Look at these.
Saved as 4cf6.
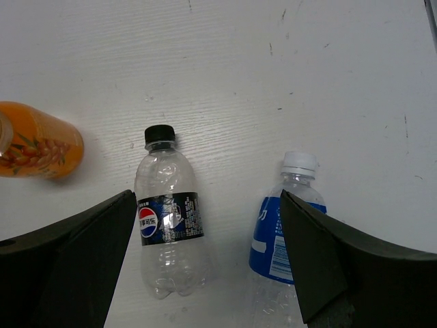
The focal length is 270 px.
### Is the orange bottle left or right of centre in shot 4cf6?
left

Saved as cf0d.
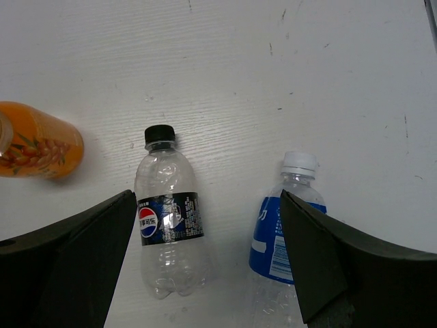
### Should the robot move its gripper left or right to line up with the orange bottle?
left

